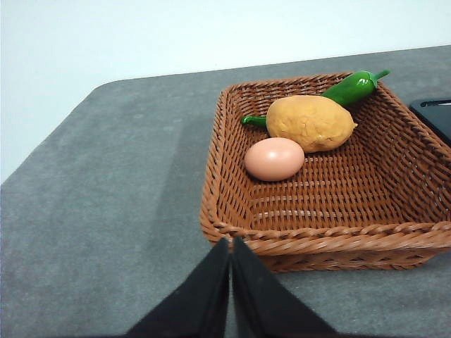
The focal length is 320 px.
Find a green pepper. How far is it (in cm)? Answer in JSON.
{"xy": [359, 84], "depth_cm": 36.6}
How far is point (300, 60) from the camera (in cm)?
70.2
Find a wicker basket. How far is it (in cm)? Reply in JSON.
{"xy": [365, 204], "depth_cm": 29.1}
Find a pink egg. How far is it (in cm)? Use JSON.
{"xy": [275, 158], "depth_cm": 30.4}
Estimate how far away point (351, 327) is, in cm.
21.0
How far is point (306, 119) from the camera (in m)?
0.33
